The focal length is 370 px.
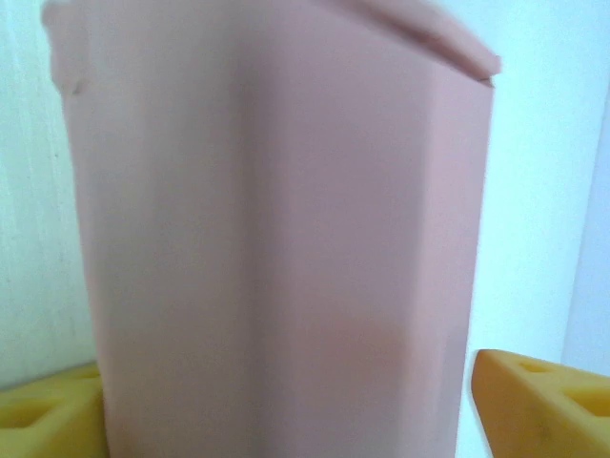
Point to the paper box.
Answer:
(276,239)

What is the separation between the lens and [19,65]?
0.216 feet

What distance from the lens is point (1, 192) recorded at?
67 millimetres

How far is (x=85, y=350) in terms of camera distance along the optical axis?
0.267ft

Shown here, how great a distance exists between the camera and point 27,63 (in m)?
0.067

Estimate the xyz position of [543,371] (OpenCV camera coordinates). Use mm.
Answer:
(50, 30, 77)

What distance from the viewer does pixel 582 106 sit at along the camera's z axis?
0.989ft

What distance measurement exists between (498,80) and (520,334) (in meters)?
0.204

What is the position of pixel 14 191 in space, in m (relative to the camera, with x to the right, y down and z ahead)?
(-0.054, -0.007, 0.069)

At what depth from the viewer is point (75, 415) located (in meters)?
0.064

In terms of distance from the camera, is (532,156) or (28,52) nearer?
(28,52)

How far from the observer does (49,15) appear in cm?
6.7

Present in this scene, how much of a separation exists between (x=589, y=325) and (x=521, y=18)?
13.18 inches

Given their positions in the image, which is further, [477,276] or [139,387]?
[477,276]

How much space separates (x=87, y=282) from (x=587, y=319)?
1.525ft

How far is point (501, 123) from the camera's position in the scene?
20.2 cm

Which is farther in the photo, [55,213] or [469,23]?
[469,23]

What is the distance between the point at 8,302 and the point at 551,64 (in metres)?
0.299
